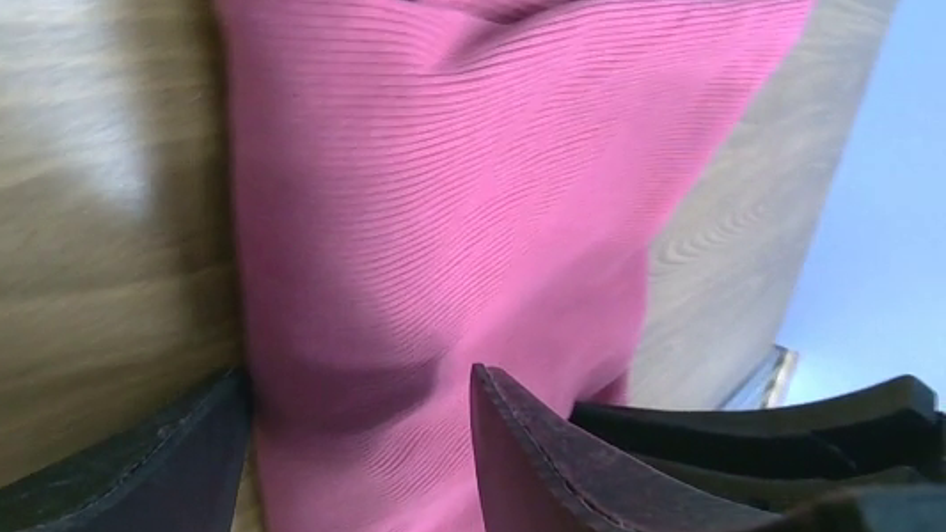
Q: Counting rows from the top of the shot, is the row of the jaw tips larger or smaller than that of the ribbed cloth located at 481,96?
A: larger
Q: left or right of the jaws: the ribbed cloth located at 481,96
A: right
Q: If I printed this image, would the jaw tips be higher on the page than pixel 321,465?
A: yes
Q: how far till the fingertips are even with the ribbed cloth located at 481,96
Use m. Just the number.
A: 0.030
